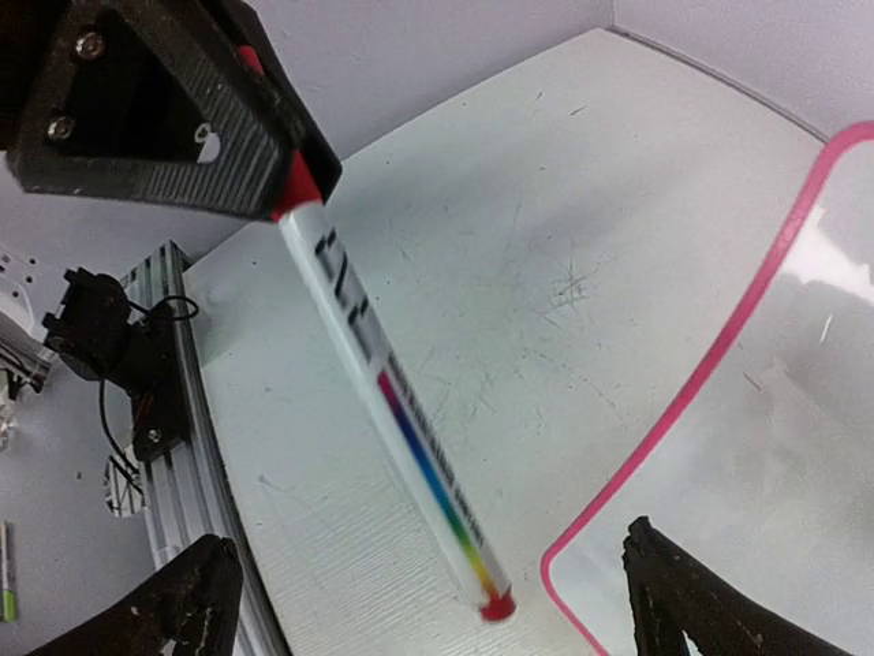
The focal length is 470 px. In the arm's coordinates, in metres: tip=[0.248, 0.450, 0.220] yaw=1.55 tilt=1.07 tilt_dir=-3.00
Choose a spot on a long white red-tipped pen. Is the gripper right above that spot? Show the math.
Long white red-tipped pen: pixel (396, 409)
Going straight down, the gripper lands at: (526, 588)
Gap right in the picture ≈ 0.000 m
Gap up in the picture ≈ 0.026 m
Picture right, in the arm's axes = (cos(yaw), sin(yaw)) = (cos(1.55), sin(1.55)) = (0.021, 1.000)
Picture up, in the arm's axes = (-sin(yaw), cos(yaw)) = (-1.000, 0.021)
Move = gap right × picture right + gap up × picture up = 0.000 × (0.021, 1.000) + 0.026 × (-1.000, 0.021) = (-0.026, 0.001) m
Target = tip + move = (0.248, 0.450) + (-0.026, 0.001) = (0.222, 0.451) m
Distance to move = √((-0.026)² + 0.001²) = 0.026 m
Lined up (within 0.02 m)? 0.026 ≥ 0.02, so no
